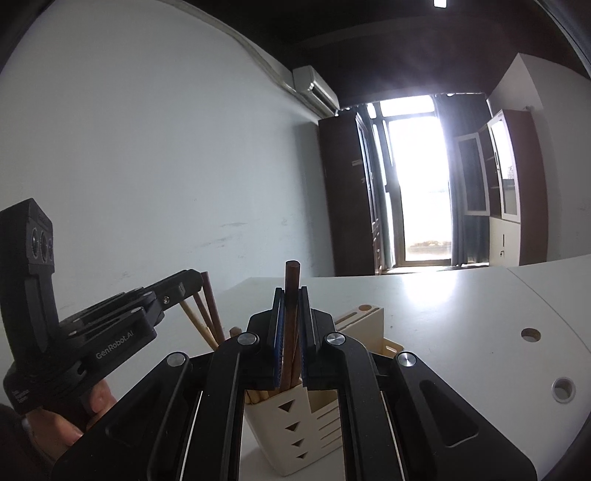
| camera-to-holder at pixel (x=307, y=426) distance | 15 cm |
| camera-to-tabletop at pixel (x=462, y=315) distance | 44 cm |
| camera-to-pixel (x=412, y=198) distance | 286 cm |
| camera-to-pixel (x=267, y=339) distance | 9 cm |
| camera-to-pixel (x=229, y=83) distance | 102 cm |
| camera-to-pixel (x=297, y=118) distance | 177 cm |
